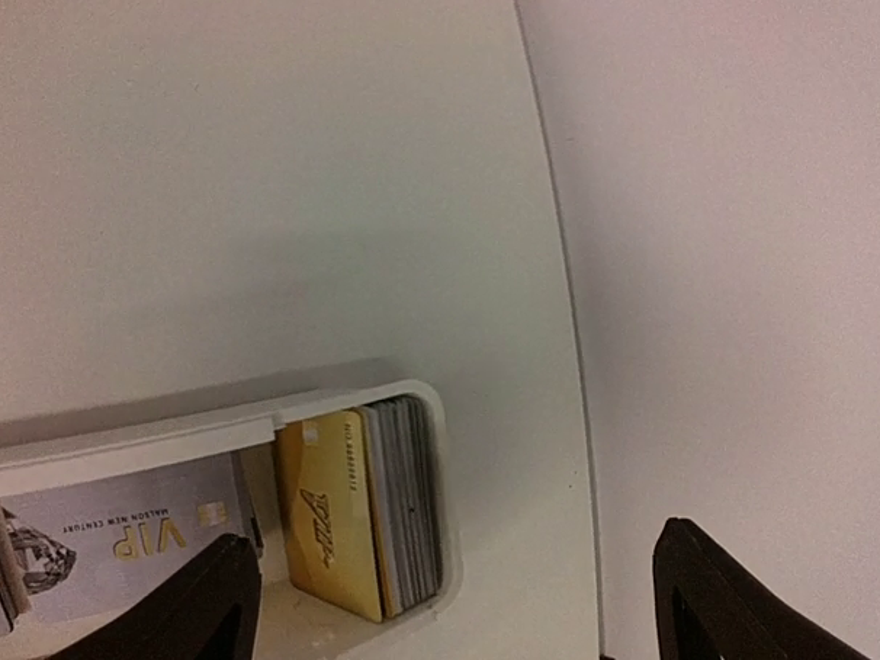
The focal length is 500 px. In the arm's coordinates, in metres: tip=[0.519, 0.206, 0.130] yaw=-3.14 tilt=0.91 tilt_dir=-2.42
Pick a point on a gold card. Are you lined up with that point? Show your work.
Gold card: pixel (321, 449)
Where the gripper would land if lowered vertically: (241, 471)
Offset right in the image ≈ 0.029 m
Offset up in the image ≈ 0.008 m
Image right, in the arm's axes = (cos(yaw), sin(yaw)) = (cos(-3.14), sin(-3.14)) = (-1.000, -0.002)
Image up, in the arm's axes = (-sin(yaw), cos(yaw)) = (0.002, -1.000)
Move = offset right × image right + offset up × image up = 0.029 × (-1.000, -0.002) + 0.008 × (0.002, -1.000) = (-0.029, -0.008) m
Goal = tip + move = (0.519, 0.206) + (-0.029, -0.008) = (0.490, 0.198) m
Length of the move = √((-0.029)² + (-0.008)²) = 0.030 m
Lined up (within 0.02 m)? 0.030 ≥ 0.02, so no
